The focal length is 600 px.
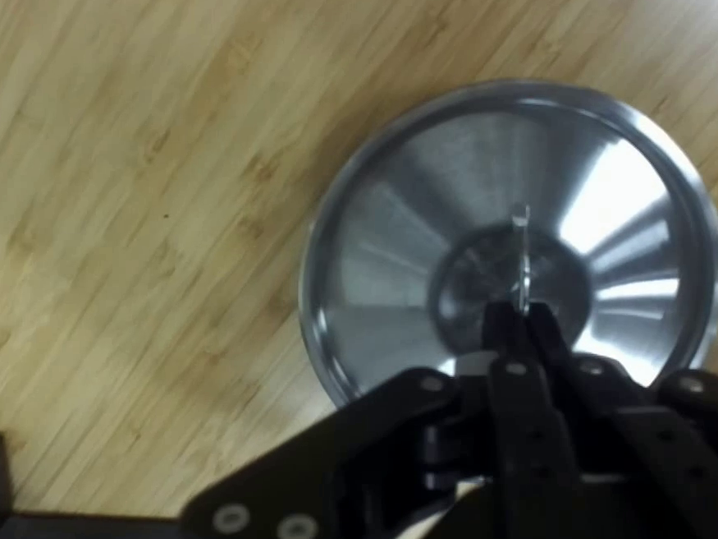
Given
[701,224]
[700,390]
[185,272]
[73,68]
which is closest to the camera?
[700,390]

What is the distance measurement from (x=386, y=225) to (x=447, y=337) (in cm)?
3.8

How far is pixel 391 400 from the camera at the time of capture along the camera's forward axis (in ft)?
0.373

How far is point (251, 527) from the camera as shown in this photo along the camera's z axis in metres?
0.085

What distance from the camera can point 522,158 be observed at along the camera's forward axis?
16.3 centimetres

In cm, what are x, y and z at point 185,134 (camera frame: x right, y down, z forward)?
(-5.2, -4.1, 18.9)

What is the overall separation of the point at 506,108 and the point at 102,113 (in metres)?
0.120

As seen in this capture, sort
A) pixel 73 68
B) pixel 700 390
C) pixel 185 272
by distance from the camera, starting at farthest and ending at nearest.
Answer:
pixel 185 272
pixel 73 68
pixel 700 390

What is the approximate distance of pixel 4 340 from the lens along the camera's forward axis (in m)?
0.217

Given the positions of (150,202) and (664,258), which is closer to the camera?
(664,258)

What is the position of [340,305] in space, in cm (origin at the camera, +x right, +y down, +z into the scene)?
(-0.5, 1.1, 17.8)

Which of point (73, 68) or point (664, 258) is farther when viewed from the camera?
point (73, 68)

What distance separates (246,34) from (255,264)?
0.071 m

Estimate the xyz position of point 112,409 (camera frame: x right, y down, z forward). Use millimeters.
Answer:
(-88, 50, 224)

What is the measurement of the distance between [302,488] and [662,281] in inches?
4.88

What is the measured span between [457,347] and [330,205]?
5.6 centimetres

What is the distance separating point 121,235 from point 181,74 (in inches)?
2.18

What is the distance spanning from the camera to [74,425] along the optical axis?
228mm

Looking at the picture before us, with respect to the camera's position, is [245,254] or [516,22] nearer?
[516,22]

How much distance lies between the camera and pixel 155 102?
186mm

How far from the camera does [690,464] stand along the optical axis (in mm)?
87

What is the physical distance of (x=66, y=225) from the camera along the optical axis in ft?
0.661

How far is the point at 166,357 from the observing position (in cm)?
21.6
